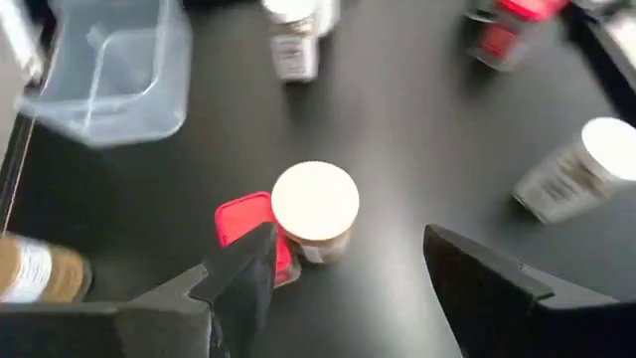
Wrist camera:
To set a cup at the far right of the pair in the image, next to which object should it go, the brown cork-topped jar at [45, 269] or the white-lidded round jar at [301, 69]?
the white-lidded round jar
To reach the brown cork-topped jar at [45, 269] starting at the white-lidded round jar at [301, 69], which would be the wrong way to move in the image, left or right?
right
Would the white-lidded round jar at [301, 69] need a longer hook than the brown cork-topped jar at [45, 269] to pull it in to the camera?
yes
